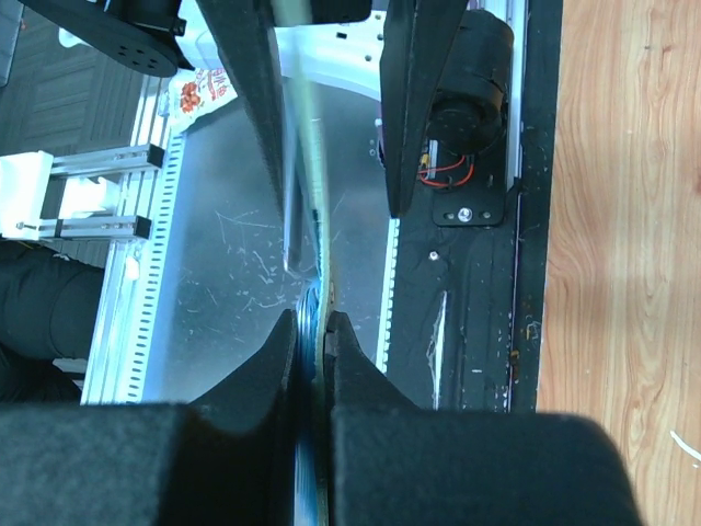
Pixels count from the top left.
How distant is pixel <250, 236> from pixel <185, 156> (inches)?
7.3 inches.
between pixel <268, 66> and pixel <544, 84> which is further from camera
Pixel <544, 84>.
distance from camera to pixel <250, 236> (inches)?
23.3 inches.
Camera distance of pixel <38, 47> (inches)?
103.2 inches.
